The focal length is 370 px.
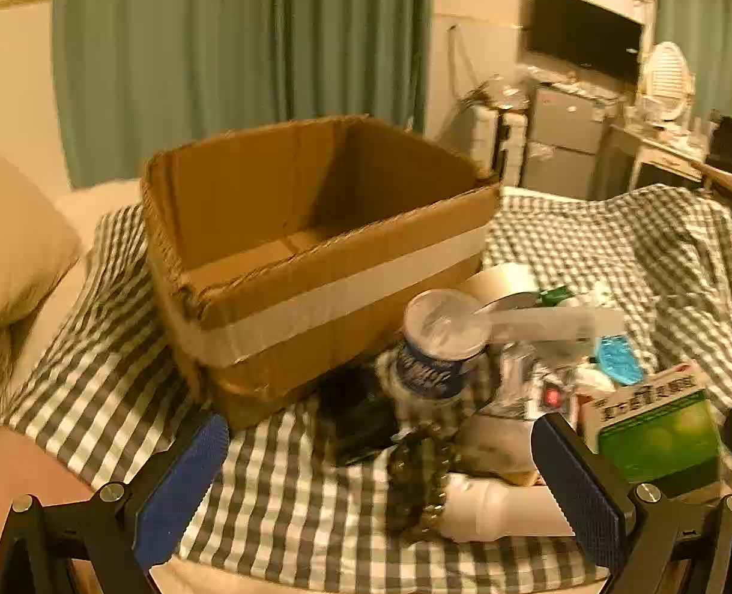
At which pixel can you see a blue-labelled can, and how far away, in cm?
[442, 348], 24.1 cm

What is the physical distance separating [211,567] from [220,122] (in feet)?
5.51

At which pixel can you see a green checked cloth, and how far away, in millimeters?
(111, 378), 219 millimeters

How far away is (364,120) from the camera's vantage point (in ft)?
1.34

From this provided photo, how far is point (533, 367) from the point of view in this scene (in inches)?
9.72

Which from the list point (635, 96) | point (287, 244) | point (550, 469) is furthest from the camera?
point (635, 96)

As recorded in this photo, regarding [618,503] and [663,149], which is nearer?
[618,503]

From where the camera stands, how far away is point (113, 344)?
25.0 centimetres

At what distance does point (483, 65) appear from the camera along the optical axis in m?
1.74

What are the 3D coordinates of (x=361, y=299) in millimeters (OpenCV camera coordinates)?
(-3, 2, 242)

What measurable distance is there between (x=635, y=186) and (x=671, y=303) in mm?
1708

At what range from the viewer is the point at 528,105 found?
1560 millimetres

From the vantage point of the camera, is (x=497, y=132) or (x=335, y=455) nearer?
(x=335, y=455)

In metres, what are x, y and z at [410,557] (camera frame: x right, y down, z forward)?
(0.027, 0.165, 0.192)

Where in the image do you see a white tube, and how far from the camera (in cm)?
(502, 507), 17.5 cm

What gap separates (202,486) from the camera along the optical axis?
8.6 cm

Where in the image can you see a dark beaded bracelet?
(424, 480)

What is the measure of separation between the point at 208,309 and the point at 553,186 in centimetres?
196.4

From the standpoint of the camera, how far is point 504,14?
1548mm

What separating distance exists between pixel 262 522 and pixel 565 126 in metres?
2.00

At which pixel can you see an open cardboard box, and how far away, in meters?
(298, 258), 0.188 meters

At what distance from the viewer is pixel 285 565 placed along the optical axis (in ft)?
0.60
